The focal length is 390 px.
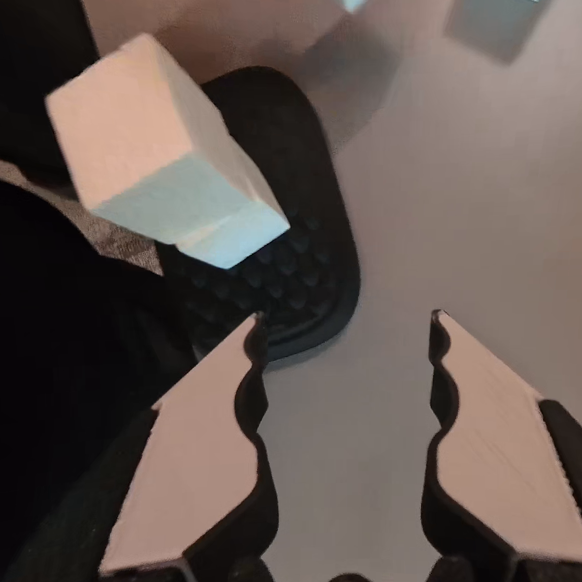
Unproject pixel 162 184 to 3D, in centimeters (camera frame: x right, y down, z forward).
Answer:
(-4.5, -3.6, 16.8)

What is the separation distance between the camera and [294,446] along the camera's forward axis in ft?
0.809

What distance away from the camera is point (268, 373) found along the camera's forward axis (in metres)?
0.262

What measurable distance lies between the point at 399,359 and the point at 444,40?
0.196 m

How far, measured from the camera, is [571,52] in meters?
0.228

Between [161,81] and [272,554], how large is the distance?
261mm

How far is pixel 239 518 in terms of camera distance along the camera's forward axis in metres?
0.063

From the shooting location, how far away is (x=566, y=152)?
0.219 metres

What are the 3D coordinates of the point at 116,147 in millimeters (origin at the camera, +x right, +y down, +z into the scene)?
(-60, -48, 167)

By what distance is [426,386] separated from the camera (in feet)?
0.733

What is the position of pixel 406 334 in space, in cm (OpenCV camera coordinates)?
(7.4, 3.0, 23.4)

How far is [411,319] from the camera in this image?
0.767 ft

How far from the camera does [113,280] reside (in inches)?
12.19

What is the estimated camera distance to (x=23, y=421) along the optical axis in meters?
0.215
